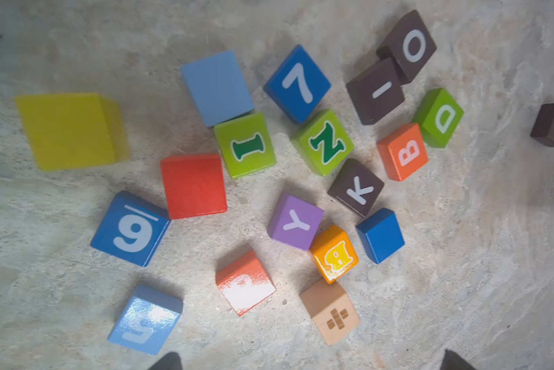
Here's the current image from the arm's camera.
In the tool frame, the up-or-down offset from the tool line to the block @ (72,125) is seven centimetres up.
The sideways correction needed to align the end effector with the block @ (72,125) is ten centimetres left.
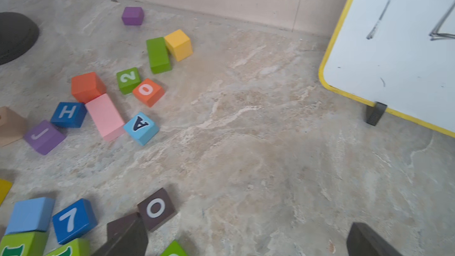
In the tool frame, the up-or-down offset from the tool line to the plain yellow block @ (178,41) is three centimetres up.
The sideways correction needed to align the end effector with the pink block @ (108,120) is eighteen centimetres left.
